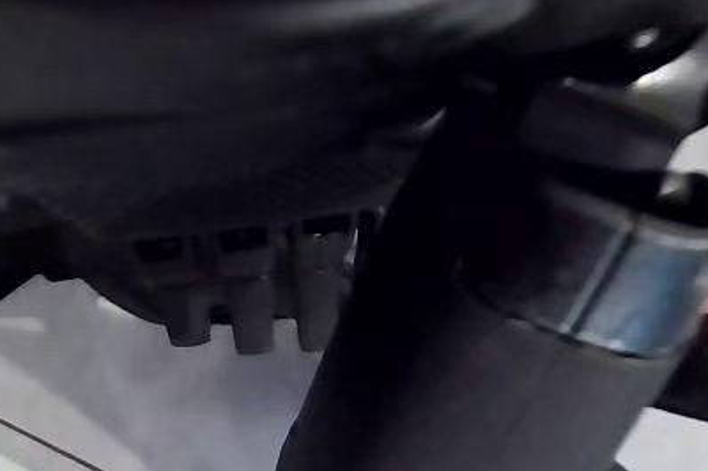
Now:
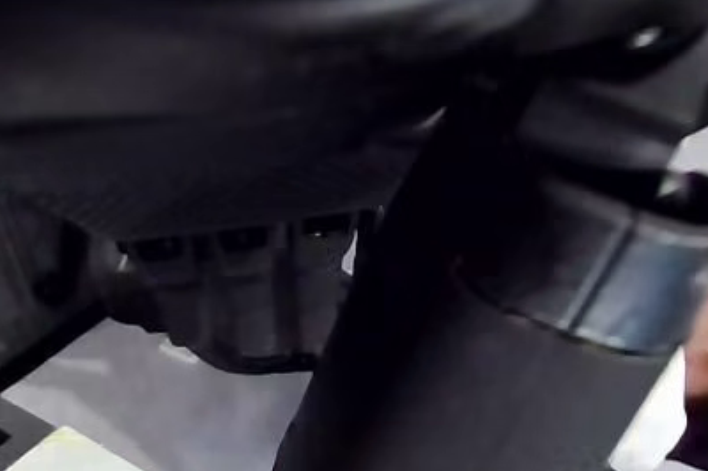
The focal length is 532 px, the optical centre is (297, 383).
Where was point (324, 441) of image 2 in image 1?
on the gripper
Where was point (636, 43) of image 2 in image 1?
on the gripper
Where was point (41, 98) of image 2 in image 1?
on the gripper
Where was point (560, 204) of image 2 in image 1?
on the gripper
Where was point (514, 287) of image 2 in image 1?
on the gripper
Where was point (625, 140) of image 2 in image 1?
on the gripper
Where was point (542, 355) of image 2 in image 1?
on the gripper
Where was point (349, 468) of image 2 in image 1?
on the gripper
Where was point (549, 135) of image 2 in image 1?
on the gripper
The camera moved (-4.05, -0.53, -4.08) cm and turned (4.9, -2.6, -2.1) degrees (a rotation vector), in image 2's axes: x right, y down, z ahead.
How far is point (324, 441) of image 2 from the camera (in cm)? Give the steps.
Same point in image 1: it moves with the camera, so can't triangulate
Estimated depth ≈ 6.0 cm
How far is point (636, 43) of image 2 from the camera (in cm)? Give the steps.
Same point in image 1: it moves with the camera, so can't triangulate
Estimated depth ≈ 4.6 cm
